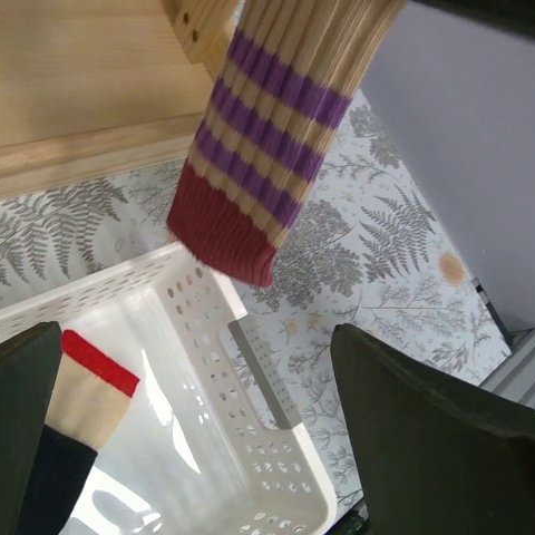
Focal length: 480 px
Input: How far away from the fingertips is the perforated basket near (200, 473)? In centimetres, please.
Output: Distance is 25 cm.
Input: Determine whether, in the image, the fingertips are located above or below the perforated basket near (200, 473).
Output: The fingertips appear above the perforated basket near (200, 473) in the image.
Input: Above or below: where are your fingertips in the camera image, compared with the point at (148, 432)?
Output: The fingertips appear above the point at (148, 432) in the camera image.
